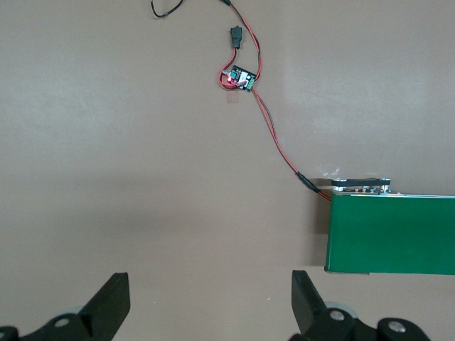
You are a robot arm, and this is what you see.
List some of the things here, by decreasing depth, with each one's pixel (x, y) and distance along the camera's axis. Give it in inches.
- black cable connector: [306, 181]; 22.0 in
- small circuit board: [238, 75]; 20.7 in
- black cable connector: [236, 32]; 20.1 in
- green battery pack: [374, 228]; 19.9 in

